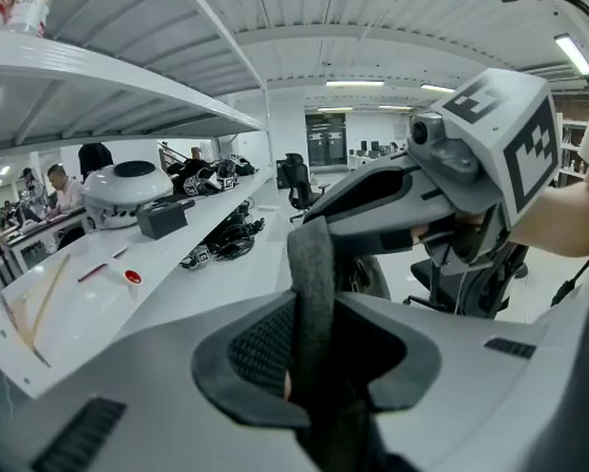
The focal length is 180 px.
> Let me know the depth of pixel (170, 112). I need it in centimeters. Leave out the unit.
59.1
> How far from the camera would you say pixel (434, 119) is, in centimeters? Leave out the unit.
9.4
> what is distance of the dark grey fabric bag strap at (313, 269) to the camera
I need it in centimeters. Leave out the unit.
10.9
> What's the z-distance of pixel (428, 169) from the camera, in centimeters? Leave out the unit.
10.4
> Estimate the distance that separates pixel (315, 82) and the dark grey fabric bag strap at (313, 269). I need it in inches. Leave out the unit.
214.9
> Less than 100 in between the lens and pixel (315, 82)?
no
